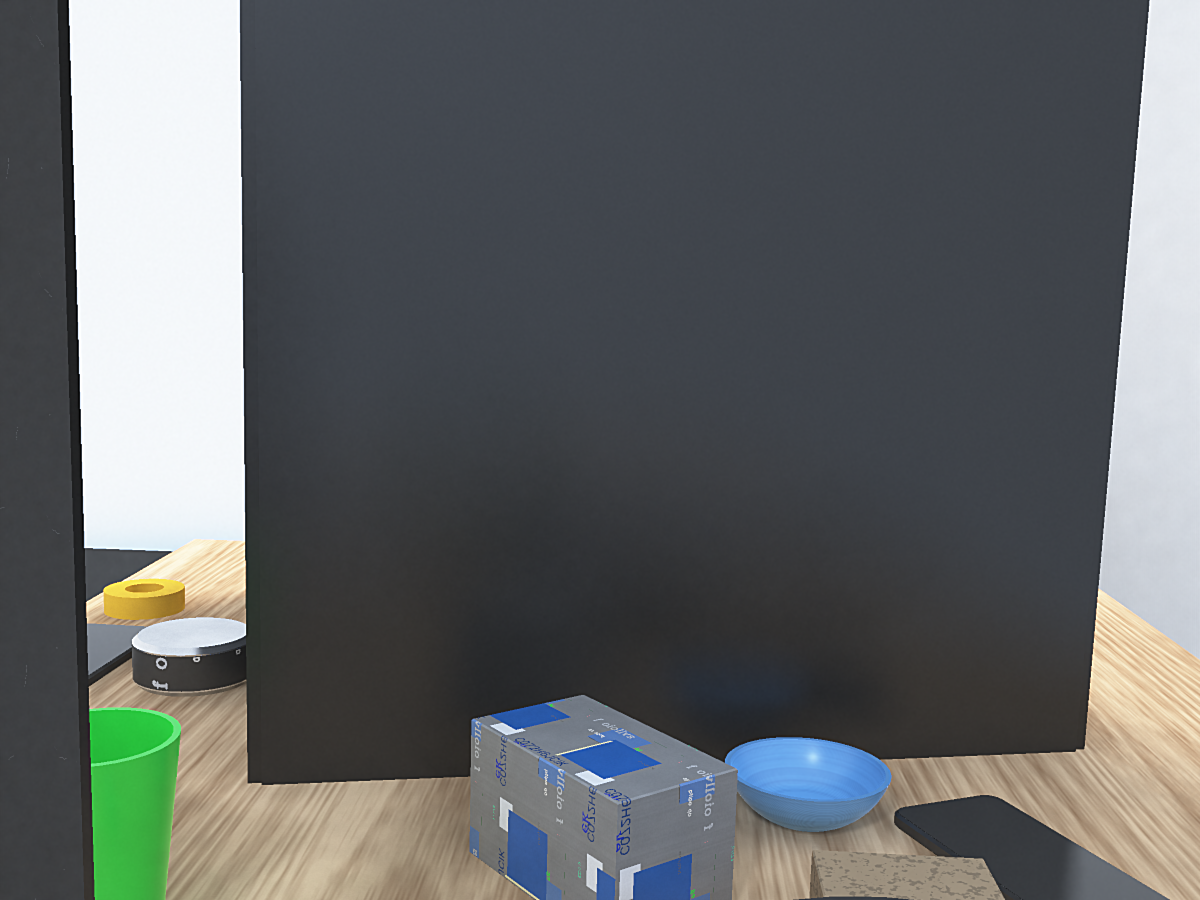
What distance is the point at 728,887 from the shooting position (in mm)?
595

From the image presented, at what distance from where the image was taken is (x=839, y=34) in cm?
72.6

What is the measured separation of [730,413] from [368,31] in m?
0.296

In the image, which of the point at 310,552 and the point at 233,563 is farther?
the point at 233,563

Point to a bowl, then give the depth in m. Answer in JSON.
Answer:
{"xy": [809, 779], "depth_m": 0.739}

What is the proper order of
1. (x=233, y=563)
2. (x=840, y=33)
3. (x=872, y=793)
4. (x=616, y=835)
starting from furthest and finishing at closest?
(x=233, y=563) → (x=840, y=33) → (x=872, y=793) → (x=616, y=835)

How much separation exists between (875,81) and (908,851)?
17.07 inches

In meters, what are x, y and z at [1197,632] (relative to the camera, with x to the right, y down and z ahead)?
(1.542, 0.471, 3.243)

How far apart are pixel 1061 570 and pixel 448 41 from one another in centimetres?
49.4

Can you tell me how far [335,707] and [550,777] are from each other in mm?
194

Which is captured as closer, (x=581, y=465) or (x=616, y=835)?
(x=616, y=835)

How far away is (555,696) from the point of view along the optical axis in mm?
753

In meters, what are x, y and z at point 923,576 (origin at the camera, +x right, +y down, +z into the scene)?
(0.202, 0.079, 0.784)

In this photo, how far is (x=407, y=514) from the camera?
2.369 ft

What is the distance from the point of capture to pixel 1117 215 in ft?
2.532

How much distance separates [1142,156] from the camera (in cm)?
324.7

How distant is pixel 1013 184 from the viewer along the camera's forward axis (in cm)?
75.7

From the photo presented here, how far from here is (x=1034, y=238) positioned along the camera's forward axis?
764 millimetres
